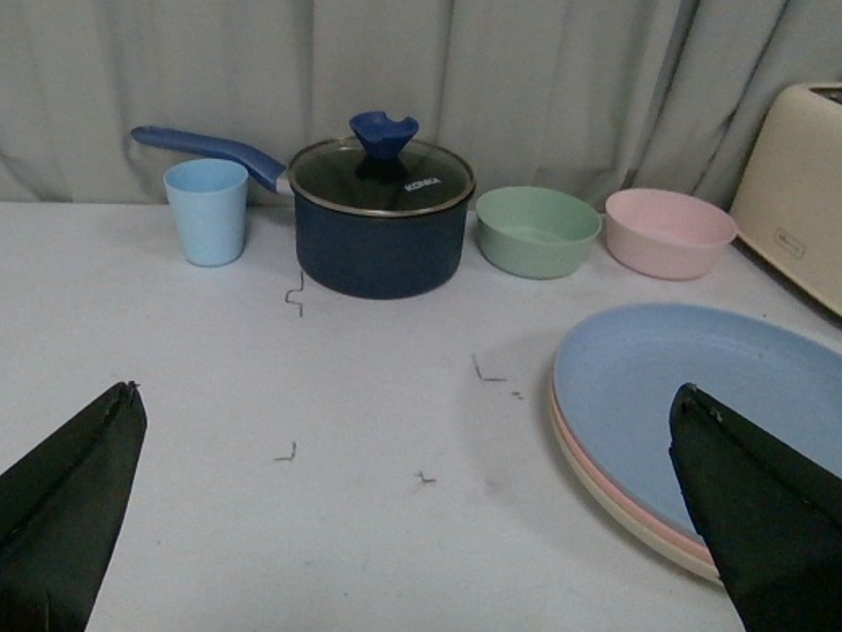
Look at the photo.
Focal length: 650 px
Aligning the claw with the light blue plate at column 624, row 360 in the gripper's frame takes 0.21 m to the right and 0.24 m down.
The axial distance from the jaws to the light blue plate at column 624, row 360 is 0.30 m.
